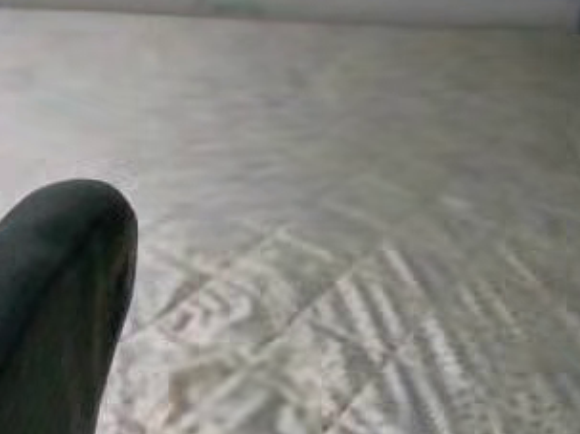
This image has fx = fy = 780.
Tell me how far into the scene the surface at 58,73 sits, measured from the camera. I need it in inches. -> 43.4
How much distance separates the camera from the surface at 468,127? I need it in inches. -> 43.7
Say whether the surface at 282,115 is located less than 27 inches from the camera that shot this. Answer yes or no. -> no
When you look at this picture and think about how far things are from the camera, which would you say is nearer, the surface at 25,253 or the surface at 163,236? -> surface at 25,253
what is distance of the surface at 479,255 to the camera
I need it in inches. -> 32.7
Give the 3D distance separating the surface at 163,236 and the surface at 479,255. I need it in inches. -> 13.2
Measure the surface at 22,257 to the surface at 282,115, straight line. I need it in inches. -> 39.2
